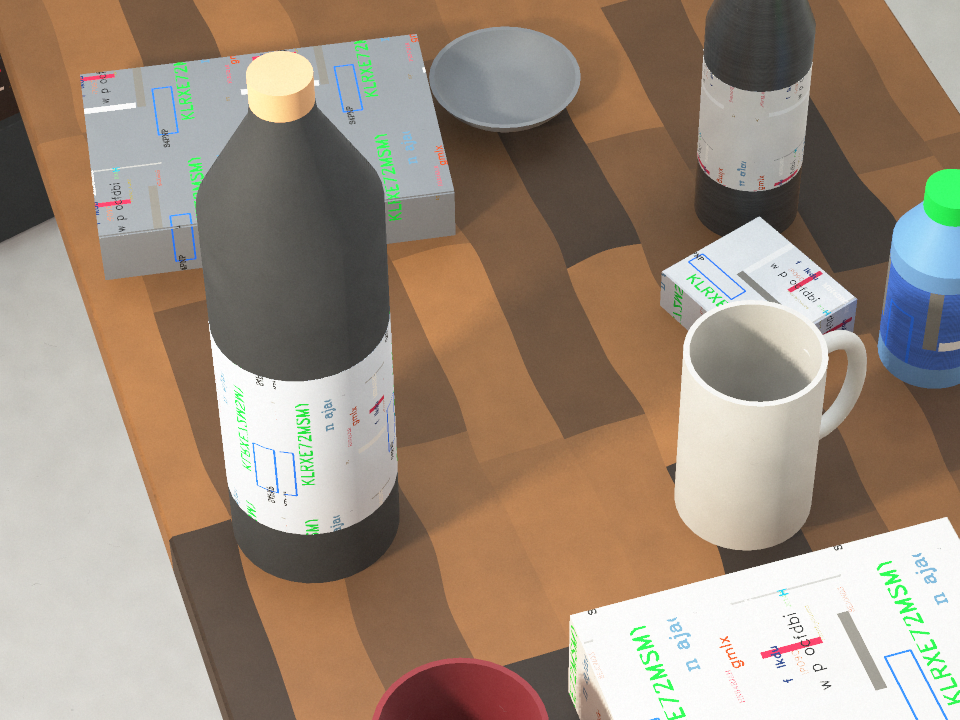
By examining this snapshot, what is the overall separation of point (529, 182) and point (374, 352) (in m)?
0.325

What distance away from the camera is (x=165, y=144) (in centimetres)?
164.7

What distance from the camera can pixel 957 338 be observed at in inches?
60.30

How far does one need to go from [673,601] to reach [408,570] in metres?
0.162

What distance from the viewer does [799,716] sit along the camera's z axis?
4.384 feet

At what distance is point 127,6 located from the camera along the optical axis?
1.783 meters

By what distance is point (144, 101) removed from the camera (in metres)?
1.672

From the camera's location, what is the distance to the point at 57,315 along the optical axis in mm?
2714

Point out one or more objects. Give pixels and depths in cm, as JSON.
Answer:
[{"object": "bottle", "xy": [300, 333], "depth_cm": 133.4}]

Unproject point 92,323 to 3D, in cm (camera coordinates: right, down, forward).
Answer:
(-22.0, -2.1, 162.5)

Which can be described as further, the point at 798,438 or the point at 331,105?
the point at 331,105

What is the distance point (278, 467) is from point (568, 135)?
0.378m

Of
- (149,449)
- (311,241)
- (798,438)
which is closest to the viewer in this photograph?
(311,241)

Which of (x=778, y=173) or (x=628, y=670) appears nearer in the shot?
(x=628, y=670)

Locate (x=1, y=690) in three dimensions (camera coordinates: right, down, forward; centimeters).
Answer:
(-40.5, 28.0, 241.9)

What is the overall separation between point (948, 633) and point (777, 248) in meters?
0.302

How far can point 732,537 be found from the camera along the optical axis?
58.21 inches

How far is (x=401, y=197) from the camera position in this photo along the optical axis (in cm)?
161.6
